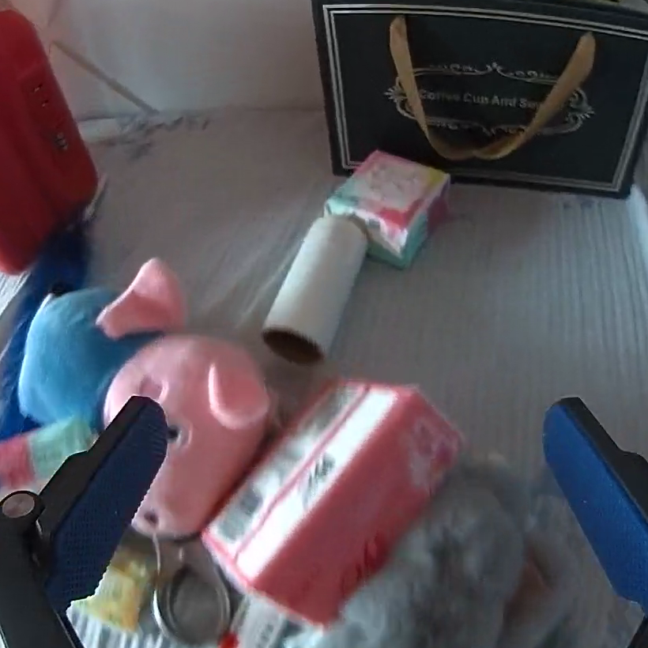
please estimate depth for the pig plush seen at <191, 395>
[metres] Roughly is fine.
about 0.23 m

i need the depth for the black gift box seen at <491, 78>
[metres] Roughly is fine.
about 0.34 m

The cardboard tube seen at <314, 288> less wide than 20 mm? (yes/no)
no

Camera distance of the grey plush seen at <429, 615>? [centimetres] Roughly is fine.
about 14 cm

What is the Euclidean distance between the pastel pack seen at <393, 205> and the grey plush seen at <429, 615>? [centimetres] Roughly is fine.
about 27 cm

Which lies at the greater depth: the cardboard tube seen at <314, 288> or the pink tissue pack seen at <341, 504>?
the cardboard tube

